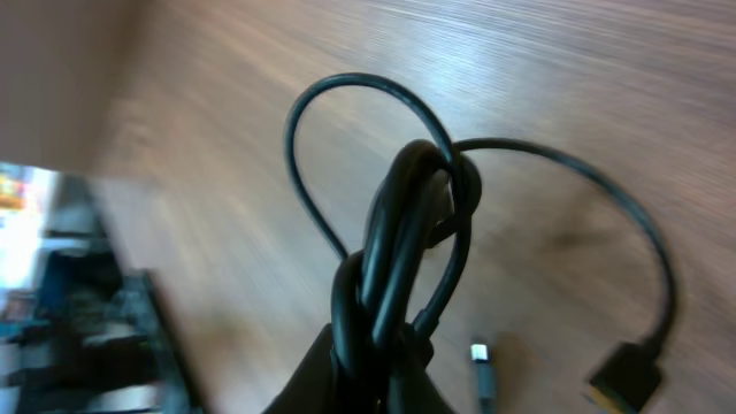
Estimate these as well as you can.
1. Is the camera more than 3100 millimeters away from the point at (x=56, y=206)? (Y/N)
N
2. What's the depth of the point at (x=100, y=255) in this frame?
227 centimeters
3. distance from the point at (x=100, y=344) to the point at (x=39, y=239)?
213 centimeters
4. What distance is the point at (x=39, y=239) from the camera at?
200 centimeters
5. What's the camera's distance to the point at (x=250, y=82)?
43 centimeters
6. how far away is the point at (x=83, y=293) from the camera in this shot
231 centimeters
